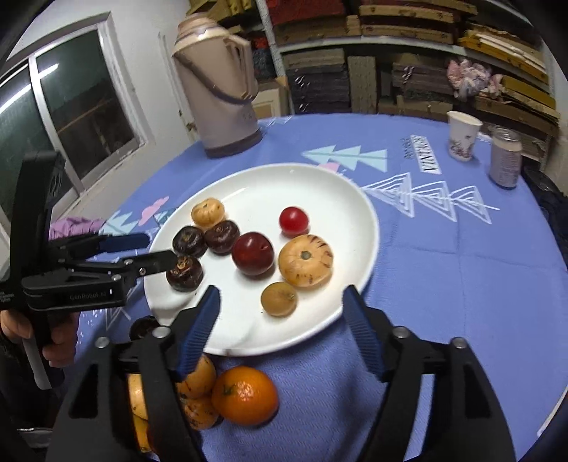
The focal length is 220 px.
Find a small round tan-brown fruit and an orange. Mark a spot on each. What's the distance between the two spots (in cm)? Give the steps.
Small round tan-brown fruit: at (279, 299), depth: about 16.3 cm
Orange: at (245, 397), depth: about 10.6 cm
Offset in the image plane: about 5.5 cm
Depth offset = 16.3 - 10.6 = 5.7 cm
Straight-line distance = sqrt(offset in the image plane^2 + depth offset^2) = sqrt(5.5^2 + 5.7^2) = 7.9 cm
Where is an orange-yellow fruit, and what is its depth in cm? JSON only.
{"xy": [198, 384], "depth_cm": 10.9}
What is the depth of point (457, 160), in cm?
29.2
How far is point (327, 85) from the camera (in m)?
1.09
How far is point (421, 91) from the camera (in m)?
0.83
